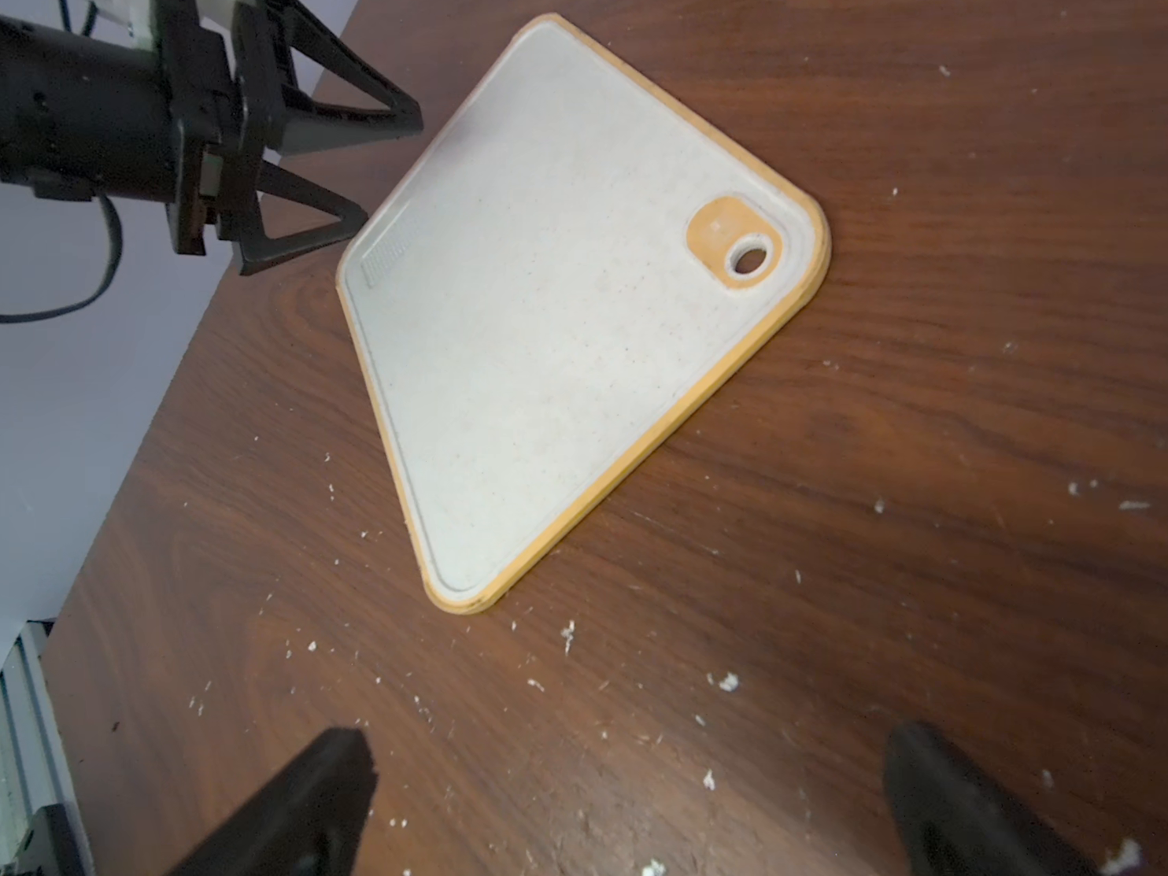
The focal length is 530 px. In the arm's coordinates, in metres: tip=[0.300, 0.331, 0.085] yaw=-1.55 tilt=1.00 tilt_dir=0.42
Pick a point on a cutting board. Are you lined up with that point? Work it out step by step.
Cutting board: at (585, 253)
Where the gripper would land if lowered straight down: (730, 723)
Error right in the picture ≈ -0.046 m
Error up in the picture ≈ 0.172 m
Picture right, in the arm's axes = (cos(yaw), sin(yaw)) = (cos(-1.55), sin(-1.55)) = (0.021, -1.000)
Picture up, in the arm's axes = (-sin(yaw), cos(yaw)) = (1.000, 0.021)
Move = error right · picture right + error up · picture up = -0.046 · (0.021, -1.000) + 0.172 · (1.000, 0.021) = (0.171, 0.050) m
Goal = tip + move = (0.300, 0.331) + (0.171, 0.050) = (0.471, 0.381) m
Distance to move = √(0.171² + 0.050²) = 0.178 m
Lined up (within 0.02 m)? 0.178 ≥ 0.02, so no
